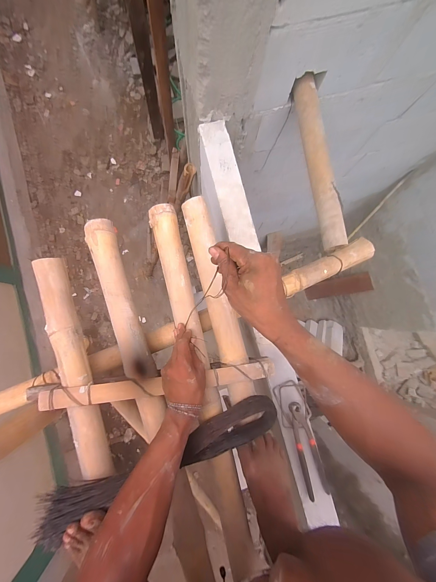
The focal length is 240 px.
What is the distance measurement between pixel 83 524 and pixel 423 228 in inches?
79.87

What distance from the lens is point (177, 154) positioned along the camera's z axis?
113.9 centimetres

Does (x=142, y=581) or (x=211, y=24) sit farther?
(x=211, y=24)

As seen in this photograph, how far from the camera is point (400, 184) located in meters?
1.555

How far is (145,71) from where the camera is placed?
1.868 metres

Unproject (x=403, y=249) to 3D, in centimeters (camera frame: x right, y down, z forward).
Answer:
(131.0, -29.0, 171.8)

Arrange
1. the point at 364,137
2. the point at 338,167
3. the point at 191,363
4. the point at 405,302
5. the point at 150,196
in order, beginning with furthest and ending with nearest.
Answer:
the point at 150,196 → the point at 405,302 → the point at 338,167 → the point at 364,137 → the point at 191,363

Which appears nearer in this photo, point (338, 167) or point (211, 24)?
point (211, 24)

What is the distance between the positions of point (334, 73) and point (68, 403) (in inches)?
38.79

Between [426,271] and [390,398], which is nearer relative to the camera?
[390,398]

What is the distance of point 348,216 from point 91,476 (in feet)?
7.121

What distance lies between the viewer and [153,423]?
1.557ft

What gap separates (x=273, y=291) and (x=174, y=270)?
267 millimetres

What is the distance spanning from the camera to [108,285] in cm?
49.8

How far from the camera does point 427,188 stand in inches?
56.11

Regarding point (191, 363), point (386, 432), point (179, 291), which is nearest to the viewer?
point (386, 432)

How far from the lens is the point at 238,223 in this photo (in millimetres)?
640

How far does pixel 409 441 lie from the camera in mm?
264

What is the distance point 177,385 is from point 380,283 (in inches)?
84.21

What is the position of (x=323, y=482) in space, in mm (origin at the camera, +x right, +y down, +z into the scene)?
(248, 453, 574)

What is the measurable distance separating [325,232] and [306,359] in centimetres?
41.4

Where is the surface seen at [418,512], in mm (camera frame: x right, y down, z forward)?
(204, 225, 247)

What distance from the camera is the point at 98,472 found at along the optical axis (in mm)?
464
